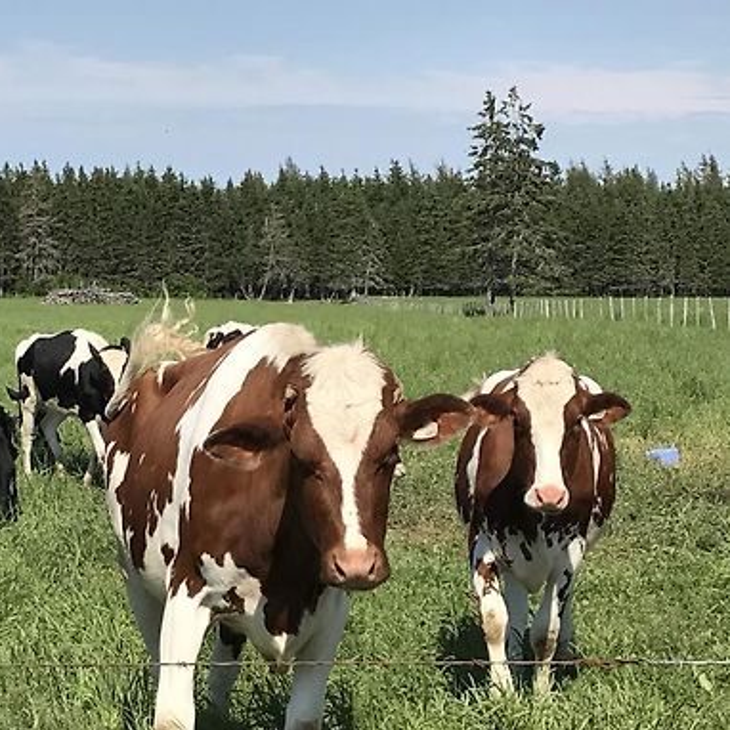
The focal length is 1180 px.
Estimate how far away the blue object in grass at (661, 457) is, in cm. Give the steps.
Endpoints: (647, 458), (680, 455)
True size ≈ 35.3 cm
Size in the image = √((680 − 647)² + (458 − 455)²) = 33 px
Depth = focal length × true size ÷ size in the image = 1180 × 35.3 ÷ 33 = 1262.2 cm
